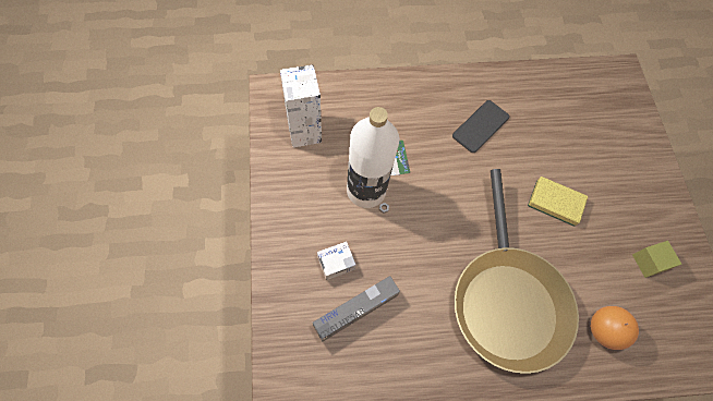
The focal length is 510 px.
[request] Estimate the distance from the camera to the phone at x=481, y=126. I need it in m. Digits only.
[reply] 1.189
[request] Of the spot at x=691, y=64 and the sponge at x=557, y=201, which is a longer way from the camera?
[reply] spot at x=691, y=64
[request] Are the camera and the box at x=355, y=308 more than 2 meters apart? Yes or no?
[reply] no
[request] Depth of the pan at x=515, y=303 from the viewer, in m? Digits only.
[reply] 1.040
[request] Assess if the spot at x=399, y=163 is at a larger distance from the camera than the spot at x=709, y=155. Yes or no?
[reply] no
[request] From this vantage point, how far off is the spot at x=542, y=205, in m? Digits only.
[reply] 1.101
